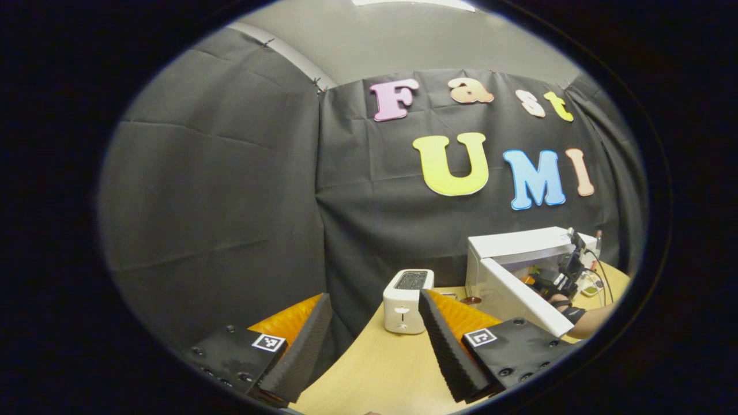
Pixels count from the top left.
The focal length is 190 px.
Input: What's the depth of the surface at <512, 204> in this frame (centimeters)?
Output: 66.4 cm
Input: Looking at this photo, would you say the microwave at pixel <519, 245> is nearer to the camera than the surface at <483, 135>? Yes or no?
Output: yes
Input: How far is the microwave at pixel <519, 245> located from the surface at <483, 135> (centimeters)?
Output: 63.6 cm
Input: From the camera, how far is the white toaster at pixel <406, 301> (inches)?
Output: 16.8 in
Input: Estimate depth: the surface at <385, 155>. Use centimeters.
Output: 85.4 cm
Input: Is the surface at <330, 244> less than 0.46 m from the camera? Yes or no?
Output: no
